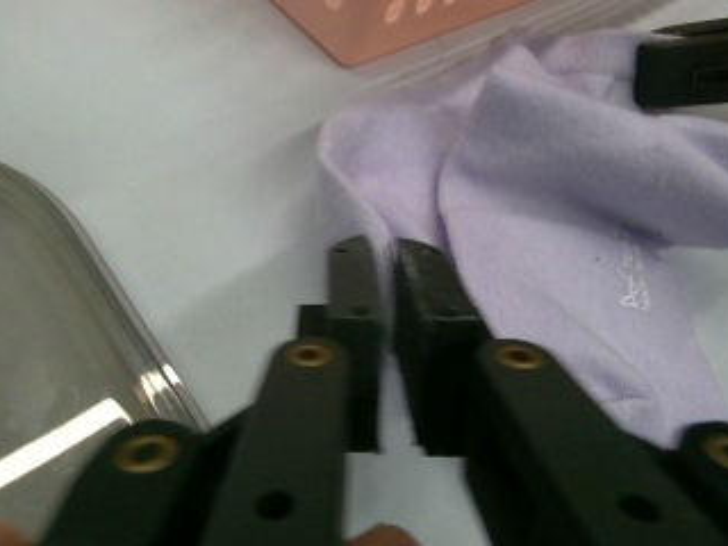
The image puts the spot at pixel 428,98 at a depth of 166 mm.
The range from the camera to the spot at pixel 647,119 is 148 mm.
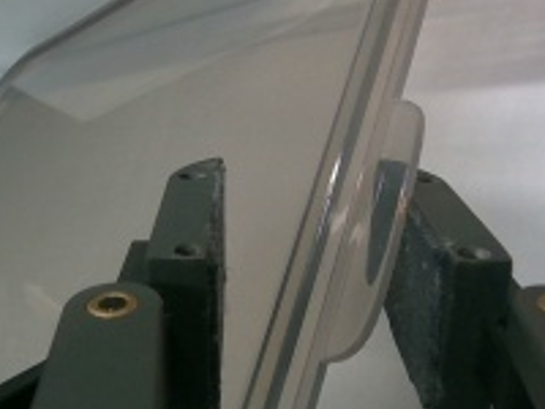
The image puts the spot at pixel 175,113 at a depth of 228 mm.
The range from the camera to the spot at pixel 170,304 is 76 mm.
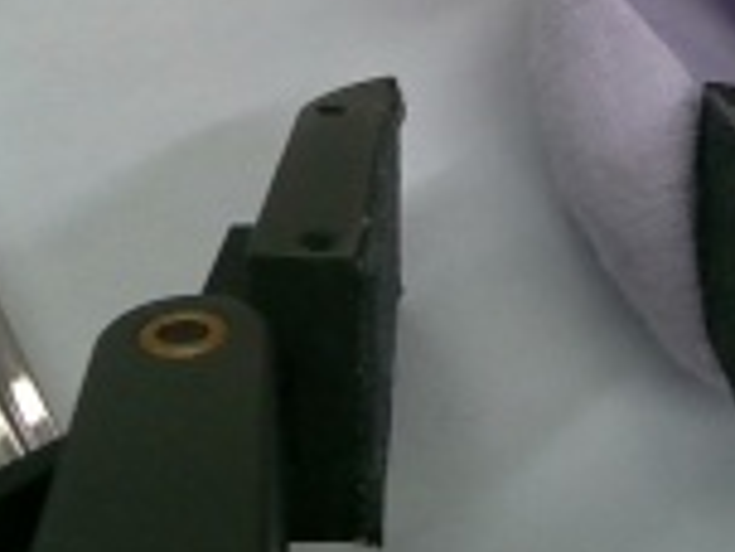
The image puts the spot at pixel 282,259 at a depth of 72 mm.
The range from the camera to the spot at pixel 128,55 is 121 mm.
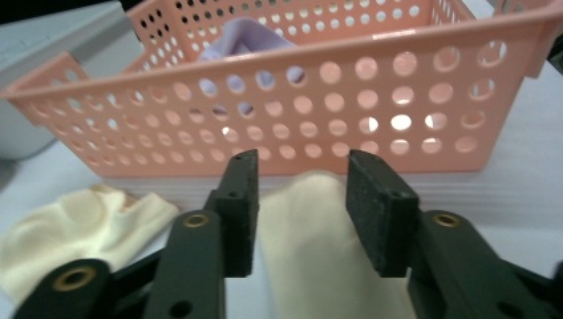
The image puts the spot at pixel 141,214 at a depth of 171 mm.
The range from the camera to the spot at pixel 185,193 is 193 mm.
